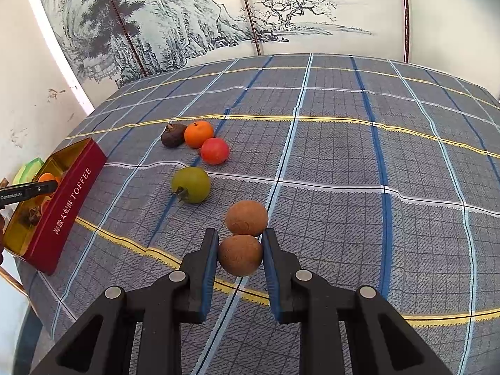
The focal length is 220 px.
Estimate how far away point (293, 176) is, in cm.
20.7
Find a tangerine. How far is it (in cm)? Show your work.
Pixel: (199, 134)
Edge pixels: (185, 144), (209, 123)
Span in the image = sqrt((209 - 185)^2 + (144 - 123)^2) = 32 px
True span: about 4.1 cm
Depth = focal length * true span / span in the image = 220 * 4.1 / 32 = 28.2 cm
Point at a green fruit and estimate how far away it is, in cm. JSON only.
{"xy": [191, 185], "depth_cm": 19.4}
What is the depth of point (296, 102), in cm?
30.4
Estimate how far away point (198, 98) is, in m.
0.397
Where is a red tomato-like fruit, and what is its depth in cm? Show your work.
Pixel: (215, 151)
Edge pixels: (200, 149), (229, 153)
Span in the image = sqrt((229 - 200)^2 + (153 - 149)^2) = 29 px
True span: about 3.3 cm
Depth = focal length * true span / span in the image = 220 * 3.3 / 29 = 25.0 cm
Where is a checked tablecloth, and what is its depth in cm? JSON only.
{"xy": [346, 166], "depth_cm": 19.7}
